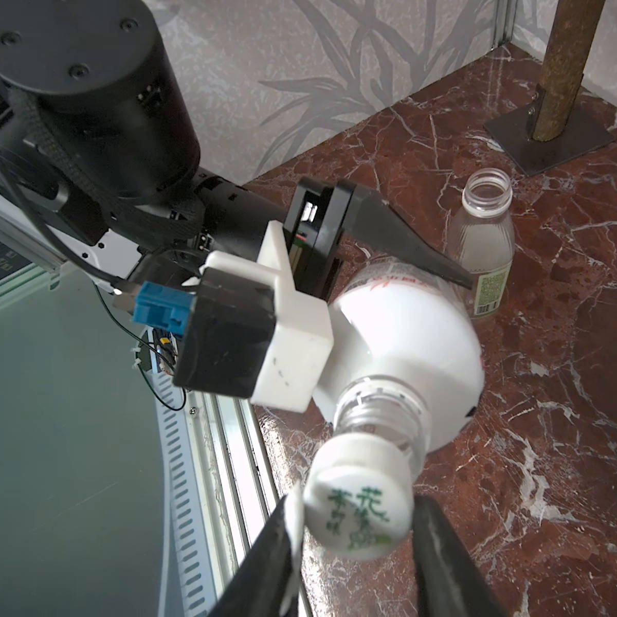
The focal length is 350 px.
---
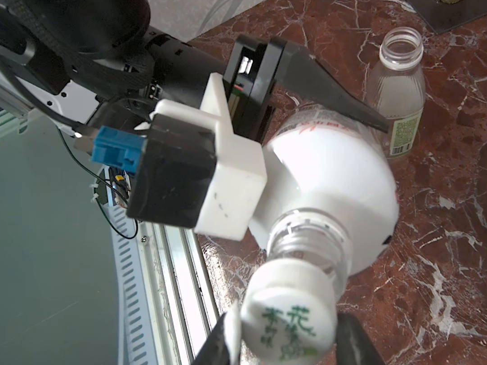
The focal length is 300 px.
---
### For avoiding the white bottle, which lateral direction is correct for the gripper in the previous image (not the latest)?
Left

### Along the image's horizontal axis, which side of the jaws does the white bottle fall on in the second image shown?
Right

